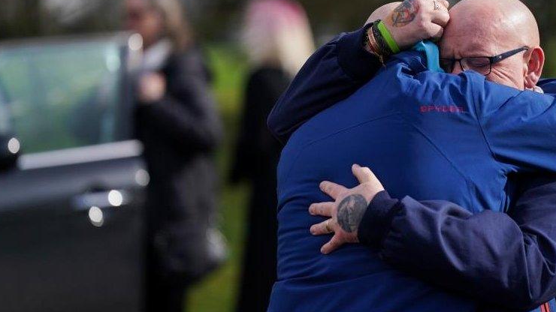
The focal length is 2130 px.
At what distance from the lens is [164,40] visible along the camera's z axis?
33.9 ft

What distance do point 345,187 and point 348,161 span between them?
0.05 m

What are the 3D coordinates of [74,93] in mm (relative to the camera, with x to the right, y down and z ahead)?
(-895, -275, 9335)

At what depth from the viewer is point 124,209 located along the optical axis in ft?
29.0

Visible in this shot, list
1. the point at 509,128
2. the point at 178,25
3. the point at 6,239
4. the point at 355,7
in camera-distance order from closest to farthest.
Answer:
the point at 509,128, the point at 6,239, the point at 178,25, the point at 355,7

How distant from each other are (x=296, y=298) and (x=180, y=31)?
626 cm

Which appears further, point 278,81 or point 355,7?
point 355,7

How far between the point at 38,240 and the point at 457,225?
481 cm

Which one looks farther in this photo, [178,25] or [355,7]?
[355,7]

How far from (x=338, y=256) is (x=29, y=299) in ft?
14.7

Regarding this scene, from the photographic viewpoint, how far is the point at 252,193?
9475 millimetres

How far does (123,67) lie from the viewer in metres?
9.43

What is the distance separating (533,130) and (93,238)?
490 centimetres

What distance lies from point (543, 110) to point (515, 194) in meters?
0.19

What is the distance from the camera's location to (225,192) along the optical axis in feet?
94.9

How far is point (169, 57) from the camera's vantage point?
10.2m

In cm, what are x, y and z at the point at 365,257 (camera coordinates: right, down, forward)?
(17, 19, 405)

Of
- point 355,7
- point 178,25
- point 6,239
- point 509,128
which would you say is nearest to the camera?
point 509,128

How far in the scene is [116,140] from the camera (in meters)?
9.23

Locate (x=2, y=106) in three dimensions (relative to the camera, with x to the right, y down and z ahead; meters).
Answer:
(-1.16, -0.21, 9.00)

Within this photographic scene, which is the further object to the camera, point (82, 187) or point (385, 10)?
point (82, 187)

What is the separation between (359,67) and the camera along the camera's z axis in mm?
4245

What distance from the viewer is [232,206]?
26.9m
